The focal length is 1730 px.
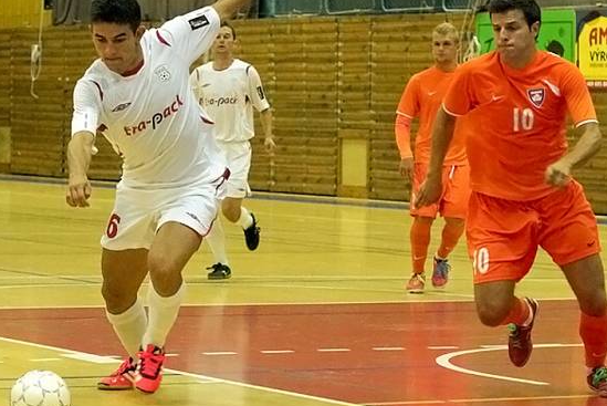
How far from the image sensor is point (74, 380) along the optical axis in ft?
29.6

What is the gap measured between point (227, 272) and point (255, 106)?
187 centimetres

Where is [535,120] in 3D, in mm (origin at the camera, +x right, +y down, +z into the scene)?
(1205, -431, 9022)

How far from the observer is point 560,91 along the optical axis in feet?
29.4

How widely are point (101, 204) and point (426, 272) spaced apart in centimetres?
1119

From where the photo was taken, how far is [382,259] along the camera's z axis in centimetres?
1766

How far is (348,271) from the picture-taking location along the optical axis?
16.2m

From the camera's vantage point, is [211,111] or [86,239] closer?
[211,111]

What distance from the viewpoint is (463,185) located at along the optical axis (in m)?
14.4

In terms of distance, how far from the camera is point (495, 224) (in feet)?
29.8

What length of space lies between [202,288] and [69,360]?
15.2 feet

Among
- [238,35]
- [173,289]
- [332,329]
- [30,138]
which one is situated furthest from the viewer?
[30,138]

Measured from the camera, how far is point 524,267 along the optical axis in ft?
29.6

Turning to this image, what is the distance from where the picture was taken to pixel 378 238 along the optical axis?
20.7 metres

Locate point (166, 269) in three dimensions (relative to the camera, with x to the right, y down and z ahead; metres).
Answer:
(-0.67, 0.33, 8.49)

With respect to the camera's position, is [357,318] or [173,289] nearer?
[173,289]

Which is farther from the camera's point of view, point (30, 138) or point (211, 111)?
point (30, 138)

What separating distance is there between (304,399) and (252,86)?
809cm

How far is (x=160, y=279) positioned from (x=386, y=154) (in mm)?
20830

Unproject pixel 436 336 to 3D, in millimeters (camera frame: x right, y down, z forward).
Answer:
(858, 865, 11237)

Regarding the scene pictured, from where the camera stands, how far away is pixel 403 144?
46.7ft

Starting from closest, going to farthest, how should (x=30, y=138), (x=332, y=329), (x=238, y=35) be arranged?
(x=332, y=329) → (x=238, y=35) → (x=30, y=138)

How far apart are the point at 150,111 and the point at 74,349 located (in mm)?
2290
